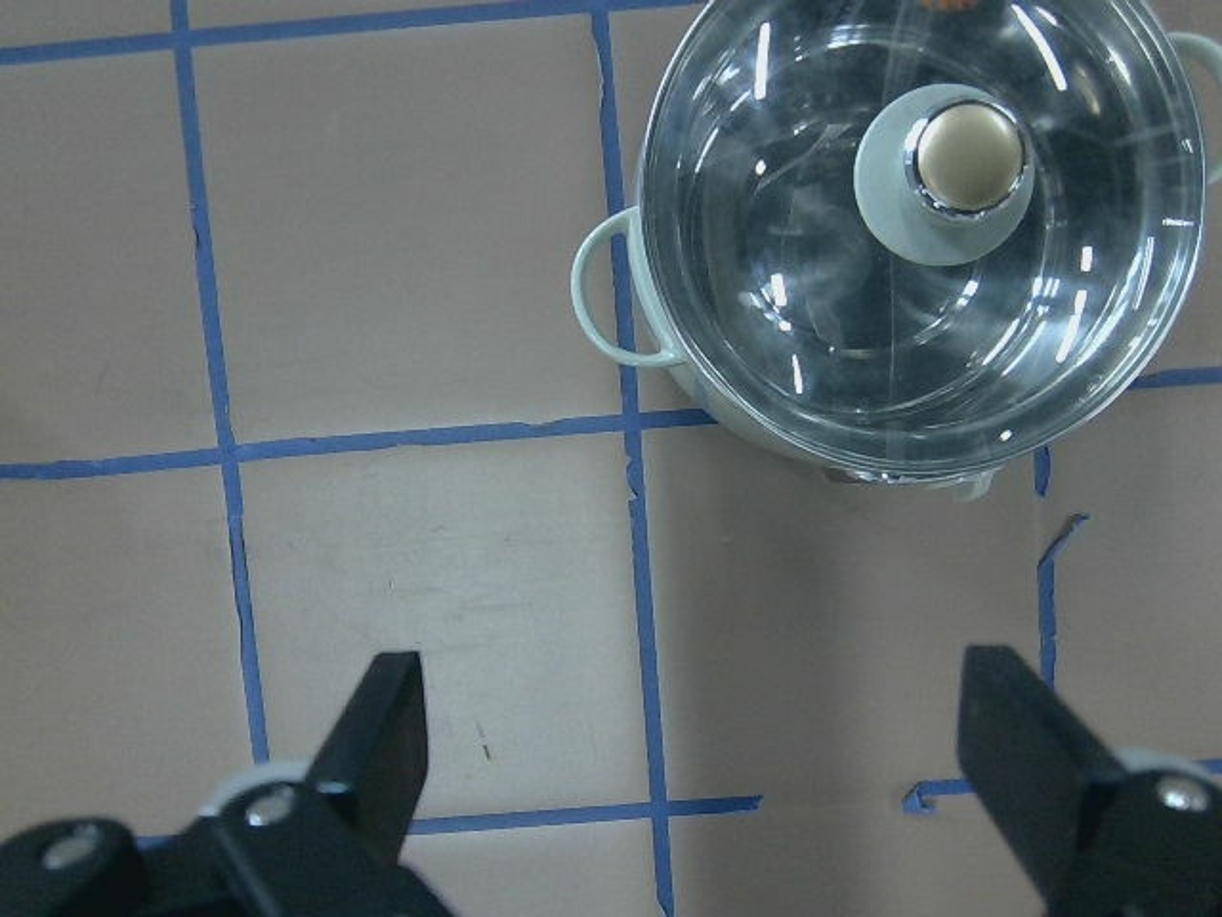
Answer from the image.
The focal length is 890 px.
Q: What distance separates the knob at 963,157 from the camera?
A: Roughly 31.4 cm.
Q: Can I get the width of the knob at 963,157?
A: Roughly 3.7 cm.
